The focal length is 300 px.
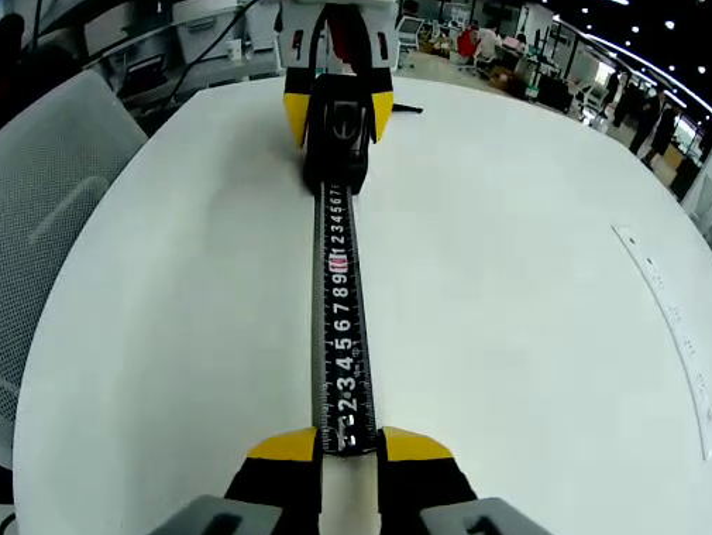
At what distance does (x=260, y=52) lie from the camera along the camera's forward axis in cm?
93.9

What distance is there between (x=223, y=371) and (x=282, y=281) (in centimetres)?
6.5

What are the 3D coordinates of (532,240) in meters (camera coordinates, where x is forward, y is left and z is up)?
(0.220, -0.149, 0.025)

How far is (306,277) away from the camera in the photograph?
181mm

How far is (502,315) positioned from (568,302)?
6.8cm

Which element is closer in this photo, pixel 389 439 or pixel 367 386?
pixel 389 439

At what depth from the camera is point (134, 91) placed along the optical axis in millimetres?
786

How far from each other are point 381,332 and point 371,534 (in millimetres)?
106

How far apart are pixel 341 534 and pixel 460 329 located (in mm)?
127

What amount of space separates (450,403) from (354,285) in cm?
8.2

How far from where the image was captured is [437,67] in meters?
3.769

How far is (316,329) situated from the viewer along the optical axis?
0.150 m

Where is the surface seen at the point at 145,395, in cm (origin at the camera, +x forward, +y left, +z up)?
(12.3, 11.6, -6.8)

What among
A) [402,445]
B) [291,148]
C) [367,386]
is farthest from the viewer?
[291,148]

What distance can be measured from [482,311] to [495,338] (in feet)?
0.063

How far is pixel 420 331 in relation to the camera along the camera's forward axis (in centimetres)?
16.2

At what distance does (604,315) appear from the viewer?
0.176 m

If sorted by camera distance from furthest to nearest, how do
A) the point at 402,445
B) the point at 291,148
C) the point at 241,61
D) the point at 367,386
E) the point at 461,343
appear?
the point at 241,61 > the point at 291,148 > the point at 461,343 > the point at 367,386 > the point at 402,445

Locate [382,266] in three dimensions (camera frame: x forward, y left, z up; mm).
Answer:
(190, -17, 1)

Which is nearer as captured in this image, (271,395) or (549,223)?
(271,395)

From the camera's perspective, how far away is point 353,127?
200mm

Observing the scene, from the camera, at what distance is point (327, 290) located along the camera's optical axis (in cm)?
16.1

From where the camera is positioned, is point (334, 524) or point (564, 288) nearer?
point (334, 524)
